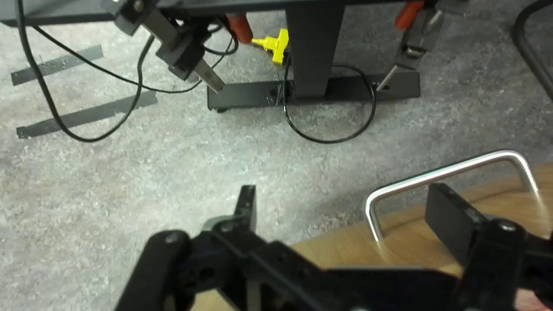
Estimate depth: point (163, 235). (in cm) 10.8 cm
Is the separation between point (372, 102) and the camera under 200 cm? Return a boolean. True
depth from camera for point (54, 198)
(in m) 1.023 m
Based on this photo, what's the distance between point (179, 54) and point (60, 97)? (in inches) 39.8 in
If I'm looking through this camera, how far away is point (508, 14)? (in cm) 93.4 cm
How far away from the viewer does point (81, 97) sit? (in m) 1.058 m
